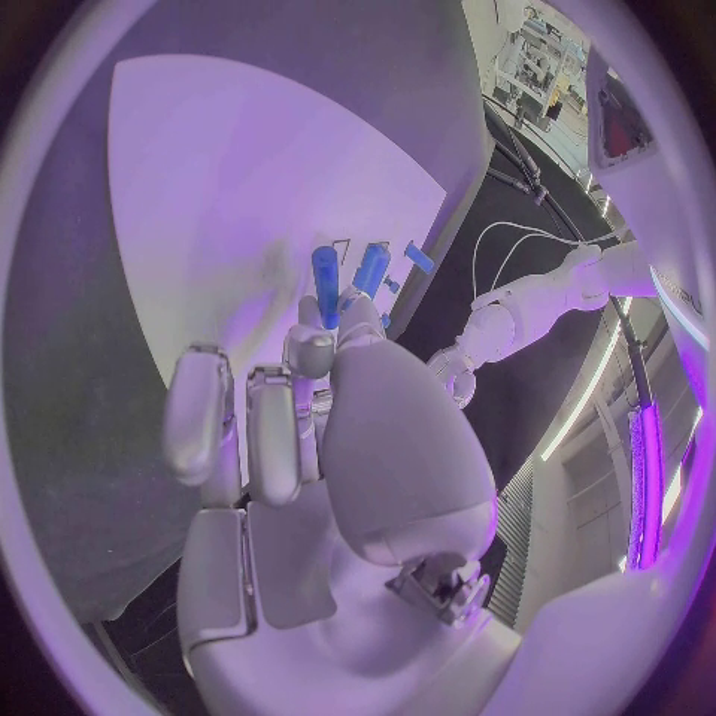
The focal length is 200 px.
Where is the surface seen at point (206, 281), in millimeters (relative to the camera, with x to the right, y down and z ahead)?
(-72, -30, 82)

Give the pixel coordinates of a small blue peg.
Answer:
(325,278)

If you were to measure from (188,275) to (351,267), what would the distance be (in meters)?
0.124

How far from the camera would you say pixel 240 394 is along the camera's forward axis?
0.157 meters

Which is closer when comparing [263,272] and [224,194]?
[224,194]

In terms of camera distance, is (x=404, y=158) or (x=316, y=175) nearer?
(x=316, y=175)

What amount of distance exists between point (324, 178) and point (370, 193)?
5.6 centimetres

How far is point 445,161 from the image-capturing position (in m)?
0.211

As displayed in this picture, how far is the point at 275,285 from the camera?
0.125 m

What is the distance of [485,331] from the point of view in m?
0.342

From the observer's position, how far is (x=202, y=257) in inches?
2.91

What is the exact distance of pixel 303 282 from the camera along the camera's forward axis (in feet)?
0.480

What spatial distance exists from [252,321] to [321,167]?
9.0 centimetres

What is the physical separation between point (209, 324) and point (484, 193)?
83.8cm

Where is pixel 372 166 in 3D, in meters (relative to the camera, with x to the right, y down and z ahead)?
(0.016, -0.116, 0.126)

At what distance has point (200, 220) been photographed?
0.064 metres

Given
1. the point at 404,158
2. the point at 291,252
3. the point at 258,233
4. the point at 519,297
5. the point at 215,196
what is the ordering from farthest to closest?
the point at 519,297 > the point at 404,158 > the point at 291,252 > the point at 258,233 > the point at 215,196

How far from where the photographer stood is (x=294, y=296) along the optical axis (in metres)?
0.147
